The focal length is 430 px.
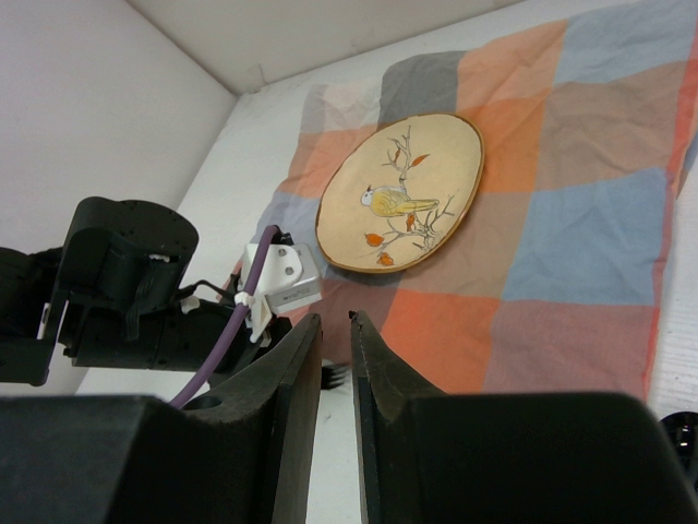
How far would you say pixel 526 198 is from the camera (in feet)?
1.187

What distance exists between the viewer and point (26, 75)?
668 mm

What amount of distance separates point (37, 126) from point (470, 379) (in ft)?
2.492

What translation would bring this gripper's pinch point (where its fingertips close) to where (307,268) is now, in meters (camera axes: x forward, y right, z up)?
(0.158, -0.026, 0.017)

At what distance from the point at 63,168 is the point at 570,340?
78.8cm

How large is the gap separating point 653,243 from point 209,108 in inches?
33.00

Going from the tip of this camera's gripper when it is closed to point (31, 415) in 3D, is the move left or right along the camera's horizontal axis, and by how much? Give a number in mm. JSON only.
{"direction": "left", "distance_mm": 20}

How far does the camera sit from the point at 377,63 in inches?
24.79

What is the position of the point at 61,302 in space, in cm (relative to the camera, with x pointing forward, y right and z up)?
(25.5, -17.3, -2.3)

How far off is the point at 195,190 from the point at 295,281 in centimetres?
59.1

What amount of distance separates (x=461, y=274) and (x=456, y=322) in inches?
1.71

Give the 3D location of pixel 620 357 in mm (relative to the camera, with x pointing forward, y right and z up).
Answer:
(250, 158, -54)

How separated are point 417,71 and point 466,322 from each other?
0.306 metres

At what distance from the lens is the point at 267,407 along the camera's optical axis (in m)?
0.070

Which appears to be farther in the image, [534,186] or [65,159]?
[65,159]

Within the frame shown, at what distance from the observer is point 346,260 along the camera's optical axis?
447mm

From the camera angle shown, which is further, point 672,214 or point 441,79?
point 441,79

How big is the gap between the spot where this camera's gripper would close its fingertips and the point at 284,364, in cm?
5.3

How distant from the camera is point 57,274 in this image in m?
0.260

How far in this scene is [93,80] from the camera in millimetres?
732

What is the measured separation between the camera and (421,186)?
44.1 centimetres

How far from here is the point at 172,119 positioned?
0.832 meters

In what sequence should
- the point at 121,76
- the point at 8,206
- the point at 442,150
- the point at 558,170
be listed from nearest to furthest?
the point at 558,170 < the point at 442,150 < the point at 8,206 < the point at 121,76

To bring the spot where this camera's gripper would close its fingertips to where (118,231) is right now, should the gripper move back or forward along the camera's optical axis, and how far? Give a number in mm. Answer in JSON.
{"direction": "forward", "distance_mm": 101}

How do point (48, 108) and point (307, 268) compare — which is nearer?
point (307, 268)

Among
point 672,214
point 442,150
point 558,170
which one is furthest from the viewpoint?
point 442,150

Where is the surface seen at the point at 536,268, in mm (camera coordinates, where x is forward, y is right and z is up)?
(324, 139, -2)
